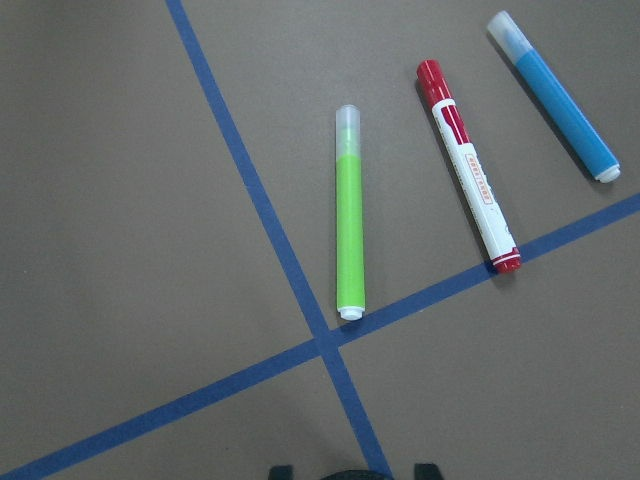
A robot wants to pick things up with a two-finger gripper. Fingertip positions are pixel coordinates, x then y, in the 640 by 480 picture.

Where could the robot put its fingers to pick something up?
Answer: [[434, 170], [490, 156]]

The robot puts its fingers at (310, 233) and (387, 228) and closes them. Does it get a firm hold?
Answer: Yes

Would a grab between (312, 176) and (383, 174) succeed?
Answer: Yes

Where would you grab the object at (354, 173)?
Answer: [[317, 209], [379, 209]]

